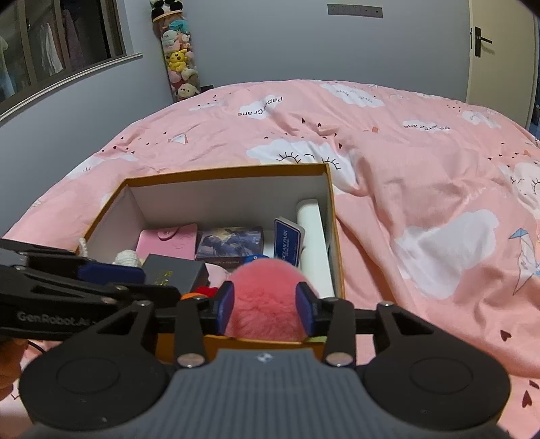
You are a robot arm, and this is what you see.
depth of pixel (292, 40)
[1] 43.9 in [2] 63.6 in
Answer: 2
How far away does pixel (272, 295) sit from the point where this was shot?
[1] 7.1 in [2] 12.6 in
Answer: 1
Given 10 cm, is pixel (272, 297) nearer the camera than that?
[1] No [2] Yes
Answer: 1
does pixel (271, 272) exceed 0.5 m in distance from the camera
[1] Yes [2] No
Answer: 2
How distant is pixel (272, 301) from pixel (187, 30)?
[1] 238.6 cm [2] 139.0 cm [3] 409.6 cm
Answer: 1
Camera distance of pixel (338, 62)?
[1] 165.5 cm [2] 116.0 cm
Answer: 1
